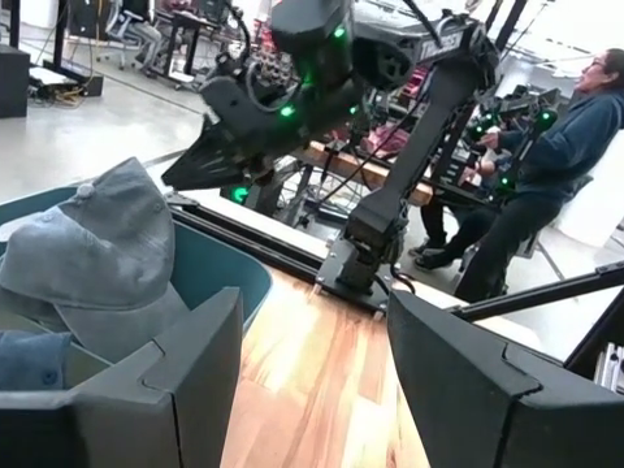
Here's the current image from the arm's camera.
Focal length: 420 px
- Report the depth value at the point at [308, 40]. Report lengths in centimetres. A rough figure will do.
- The point at [308, 40] sits about 34 centimetres away.
- Which sits closer to the camera, the point at [365, 64] or the point at [200, 388], in this frame?
- It's the point at [200, 388].
- please estimate depth for the point at [108, 61]
Report lengths in centimetres. A rough figure will do.
- That's 466 centimetres.
